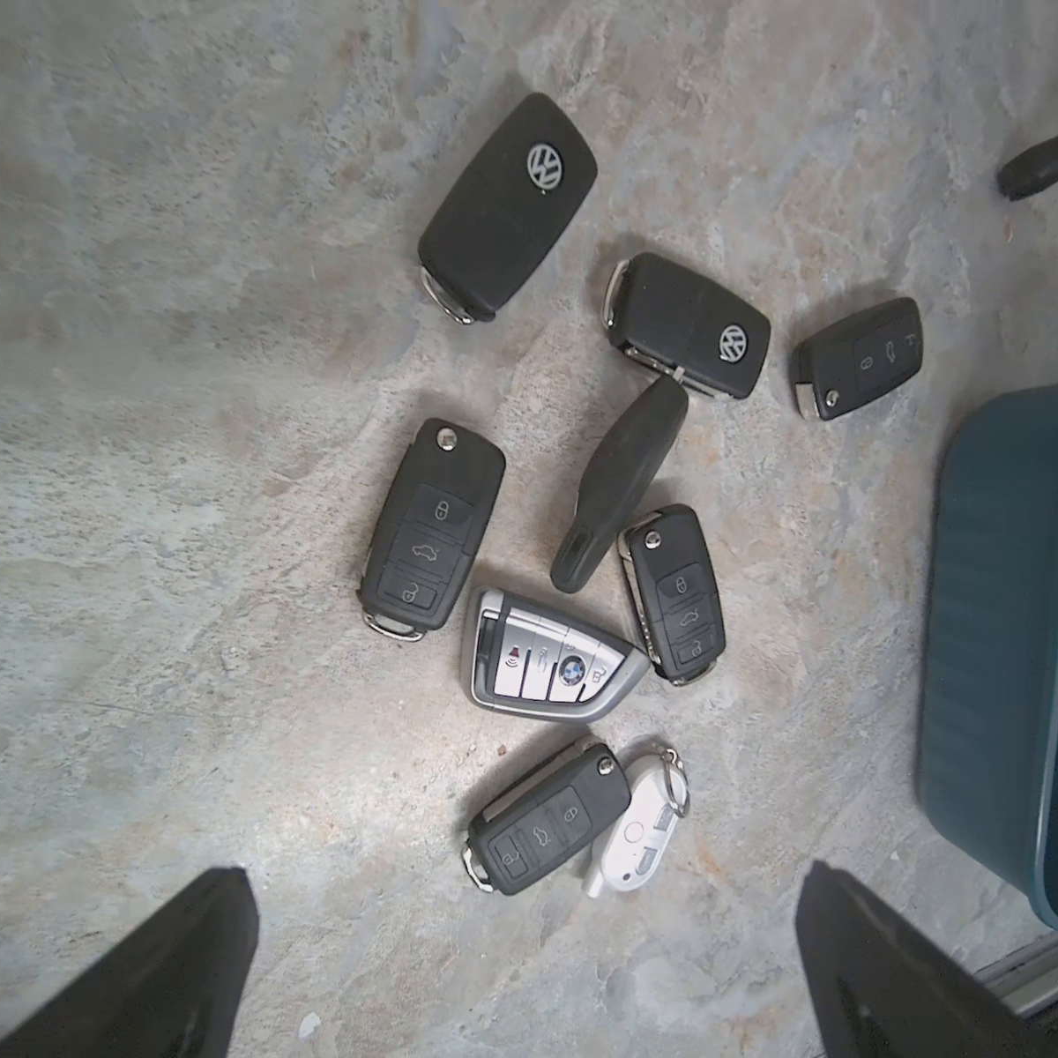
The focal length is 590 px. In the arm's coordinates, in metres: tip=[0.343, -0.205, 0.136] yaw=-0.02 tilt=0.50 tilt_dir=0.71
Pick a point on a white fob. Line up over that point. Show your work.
White fob: at (638, 833)
Spot straight below the gripper: (399, 657)
Offset right in the image ≈ 0.093 m
Offset up in the image ≈ -0.078 m
Image right, in the arm's axes = (cos(yaw), sin(yaw)) = (cos(-0.02), sin(-0.02)) = (1.000, -0.020)
Image up, in the arm's axes = (-sin(yaw), cos(yaw)) = (0.020, 1.000)
Move = offset right × image right + offset up × image up = 0.093 × (1.000, -0.020) + (-0.078) × (0.020, 1.000) = (0.091, -0.080) m
Goal = tip + move = (0.343, -0.205) + (0.091, -0.080) = (0.434, -0.285) m
Length of the move = √(0.091² + (-0.080)²) = 0.121 m
Lined up already (within 0.02 m)? 0.121 ≥ 0.02, so no
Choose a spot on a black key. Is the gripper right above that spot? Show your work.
Black key: at (549, 825)
Spot straight below the gripper: (399, 657)
Offset right in the image ≈ 0.050 m
Offset up in the image ≈ -0.062 m
Image right, in the arm's axes = (cos(yaw), sin(yaw)) = (cos(-0.02), sin(-0.02)) = (1.000, -0.020)
Image up, in the arm's axes = (-sin(yaw), cos(yaw)) = (0.020, 1.000)
Move = offset right × image right + offset up × image up = 0.050 × (1.000, -0.020) + (-0.062) × (0.020, 1.000) = (0.049, -0.063) m
Goal = tip + move = (0.343, -0.205) + (0.049, -0.063) = (0.392, -0.268) m
Length of the move = √(0.049² + (-0.063)²) = 0.080 m
Lined up (within 0.02 m)? 0.080 ≥ 0.02, so no
